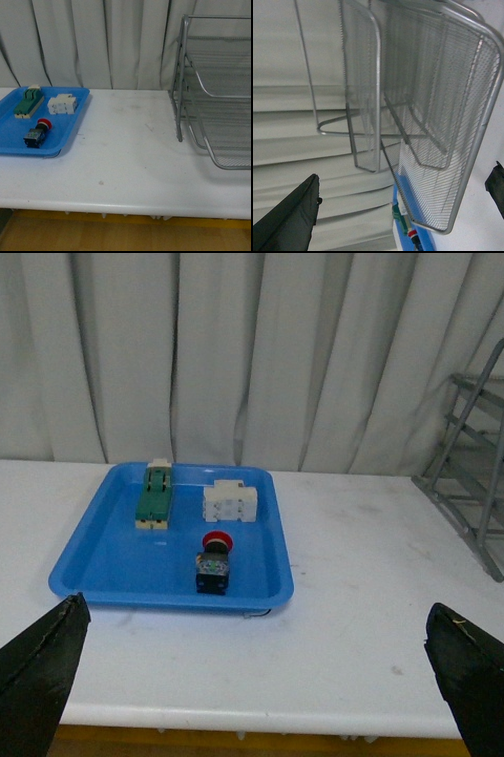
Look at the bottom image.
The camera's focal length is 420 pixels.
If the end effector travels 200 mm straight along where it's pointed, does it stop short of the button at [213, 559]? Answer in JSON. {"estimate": true}
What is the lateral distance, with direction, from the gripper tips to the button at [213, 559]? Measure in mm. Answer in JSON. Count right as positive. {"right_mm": -7}
